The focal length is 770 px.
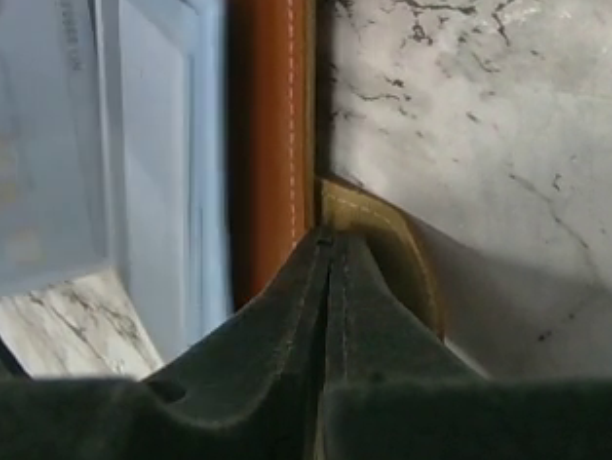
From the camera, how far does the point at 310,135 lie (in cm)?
14.6

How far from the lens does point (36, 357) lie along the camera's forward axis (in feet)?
1.274

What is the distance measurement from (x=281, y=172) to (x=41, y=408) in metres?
0.120

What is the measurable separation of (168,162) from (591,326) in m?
0.091

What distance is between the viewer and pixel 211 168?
0.493 feet

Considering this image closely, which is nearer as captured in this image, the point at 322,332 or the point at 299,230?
the point at 322,332

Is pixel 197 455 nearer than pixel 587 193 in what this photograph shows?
Yes

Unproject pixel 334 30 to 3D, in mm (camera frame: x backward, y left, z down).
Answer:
(-137, -5, -37)

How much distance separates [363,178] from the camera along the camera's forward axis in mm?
146

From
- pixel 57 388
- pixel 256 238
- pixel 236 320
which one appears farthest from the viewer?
pixel 256 238

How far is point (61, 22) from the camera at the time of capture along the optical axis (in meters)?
0.180

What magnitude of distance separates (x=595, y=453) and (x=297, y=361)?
0.186 feet

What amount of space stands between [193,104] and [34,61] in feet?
0.194

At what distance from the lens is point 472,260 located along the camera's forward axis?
0.131 metres

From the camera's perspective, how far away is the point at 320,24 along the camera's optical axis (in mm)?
139

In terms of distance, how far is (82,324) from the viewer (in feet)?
1.024

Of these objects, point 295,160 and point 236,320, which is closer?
point 236,320

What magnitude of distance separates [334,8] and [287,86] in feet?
0.056

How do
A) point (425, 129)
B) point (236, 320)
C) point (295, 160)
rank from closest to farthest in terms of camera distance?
point (236, 320) → point (425, 129) → point (295, 160)

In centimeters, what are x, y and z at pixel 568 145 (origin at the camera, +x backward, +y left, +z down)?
(-10.7, -3.8, -1.2)

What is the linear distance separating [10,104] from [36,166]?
18 mm

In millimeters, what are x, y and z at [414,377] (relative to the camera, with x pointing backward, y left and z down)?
(-80, -11, 15)

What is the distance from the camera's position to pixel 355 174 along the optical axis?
0.147m
